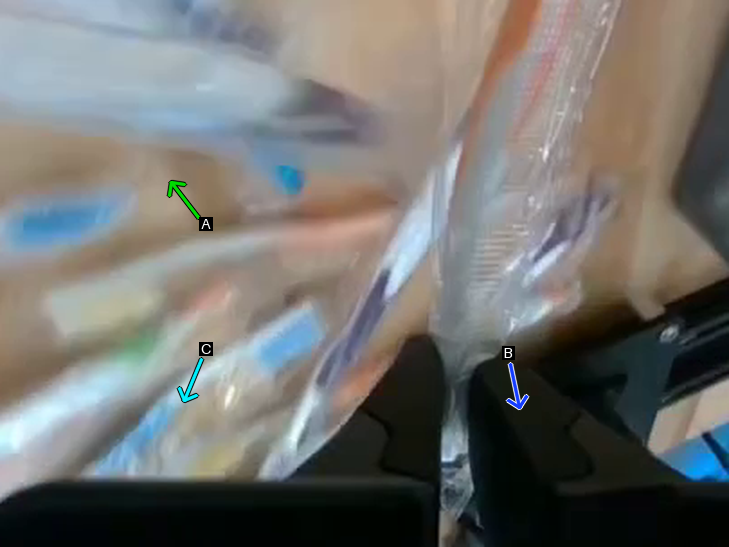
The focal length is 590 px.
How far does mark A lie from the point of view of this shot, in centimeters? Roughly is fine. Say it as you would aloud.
seventeen centimetres
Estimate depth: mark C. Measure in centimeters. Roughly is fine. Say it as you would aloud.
twenty-two centimetres
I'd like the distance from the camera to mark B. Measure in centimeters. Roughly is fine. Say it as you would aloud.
seven centimetres
